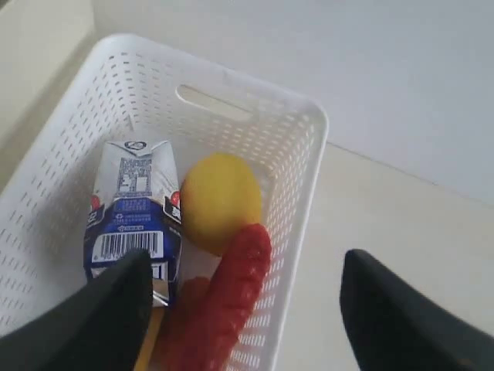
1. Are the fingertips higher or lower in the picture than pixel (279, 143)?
lower
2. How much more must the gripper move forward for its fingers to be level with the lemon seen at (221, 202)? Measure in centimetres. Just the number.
11.9
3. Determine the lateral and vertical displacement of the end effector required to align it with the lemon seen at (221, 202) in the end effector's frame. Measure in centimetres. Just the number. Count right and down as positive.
-1.5, 3.0
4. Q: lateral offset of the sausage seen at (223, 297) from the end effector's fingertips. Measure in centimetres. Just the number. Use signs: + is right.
-1.3
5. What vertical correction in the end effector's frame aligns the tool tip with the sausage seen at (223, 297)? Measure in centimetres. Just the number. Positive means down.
6.7
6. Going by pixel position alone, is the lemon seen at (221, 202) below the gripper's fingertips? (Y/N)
N
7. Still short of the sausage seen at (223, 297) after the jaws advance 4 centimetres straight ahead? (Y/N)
Y
